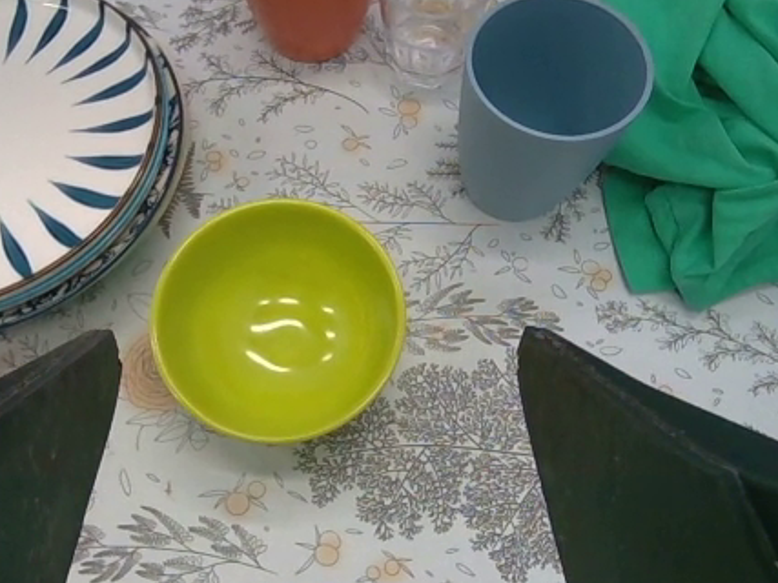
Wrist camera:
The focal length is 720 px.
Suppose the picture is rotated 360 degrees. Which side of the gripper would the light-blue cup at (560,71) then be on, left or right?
Right
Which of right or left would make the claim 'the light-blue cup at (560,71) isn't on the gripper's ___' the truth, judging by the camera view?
Left
